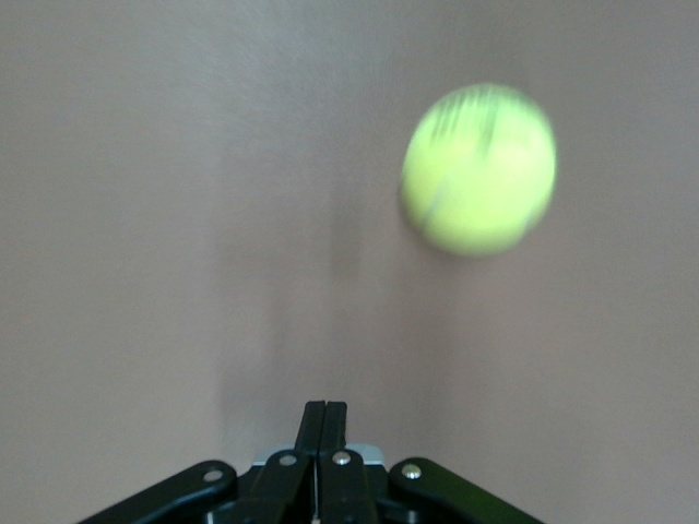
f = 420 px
Relative to the camera, point (667, 83) sits at a depth of 21.9 cm.
The camera's distance to point (203, 368) comes out to 21.9 cm.
Relative to the camera, point (472, 472) sits at a depth of 24.6 cm.
Along the camera's viewing axis, point (80, 124) is 19.5 cm out.
Going straight from point (203, 368) to point (395, 450) covers 11.5 cm.
